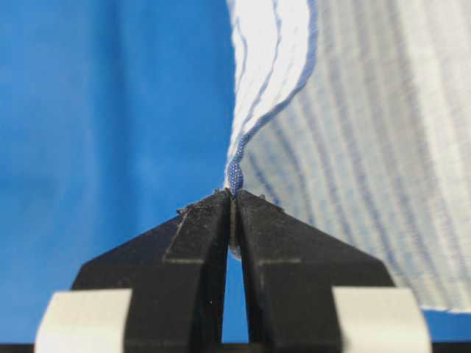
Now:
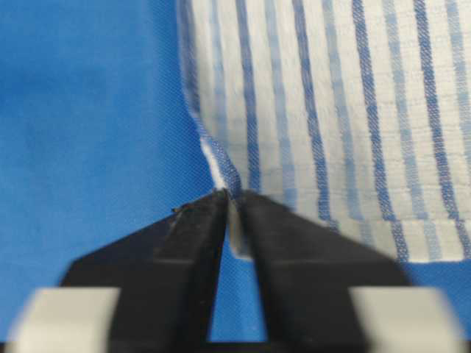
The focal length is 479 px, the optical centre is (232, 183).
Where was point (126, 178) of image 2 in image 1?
[62, 260]
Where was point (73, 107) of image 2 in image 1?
[24, 205]
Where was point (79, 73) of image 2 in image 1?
[31, 181]
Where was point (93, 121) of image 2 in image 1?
[39, 217]
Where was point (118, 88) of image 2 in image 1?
[60, 193]
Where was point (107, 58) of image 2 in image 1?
[54, 171]
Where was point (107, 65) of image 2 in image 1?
[54, 176]
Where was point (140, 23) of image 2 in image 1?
[81, 148]
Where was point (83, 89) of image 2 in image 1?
[34, 192]
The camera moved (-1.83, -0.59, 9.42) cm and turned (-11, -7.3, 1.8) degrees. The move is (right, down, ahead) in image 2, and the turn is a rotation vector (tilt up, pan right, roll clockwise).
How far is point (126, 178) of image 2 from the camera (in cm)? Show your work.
In image 1: (62, 260)
Lens distortion: small
Corrected for the turn = (62, 260) rotated by (11, 7.3, -1.8) degrees = (131, 170)
Disparity in y = 170 − 178 = -8 px, too small to triangulate
Estimated depth ≈ 24.2 cm
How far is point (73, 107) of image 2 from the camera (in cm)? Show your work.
In image 1: (24, 205)
Lens distortion: small
Corrected for the turn = (24, 205) rotated by (11, 7.3, -1.8) degrees = (91, 119)
Disparity in x = 91 − 73 = 18 px
Pixels from centre = 91 − 232 = -141 px
Depth = (focal length × move right − pixels from centre × move ahead) / disparity = (479 × (-1.83) − (-141) × 9.42) / 18 = (-876.57 − (-1328.22)) / 18 = 451.65 / 18 = 25.1 cm
